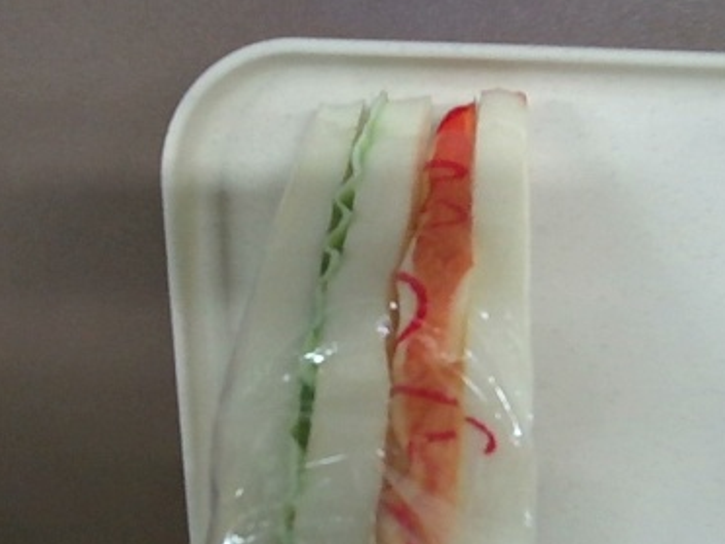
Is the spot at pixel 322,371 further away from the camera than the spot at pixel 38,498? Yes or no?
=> No
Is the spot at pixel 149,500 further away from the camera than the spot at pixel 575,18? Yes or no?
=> Yes
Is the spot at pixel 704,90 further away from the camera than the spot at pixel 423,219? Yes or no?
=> Yes
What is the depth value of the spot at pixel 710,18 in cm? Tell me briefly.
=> Close to 17.7 centimetres.
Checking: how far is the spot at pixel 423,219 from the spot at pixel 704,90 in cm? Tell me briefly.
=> ~8.9 centimetres
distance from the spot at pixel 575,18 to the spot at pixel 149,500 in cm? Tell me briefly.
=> 18.1 centimetres or so.
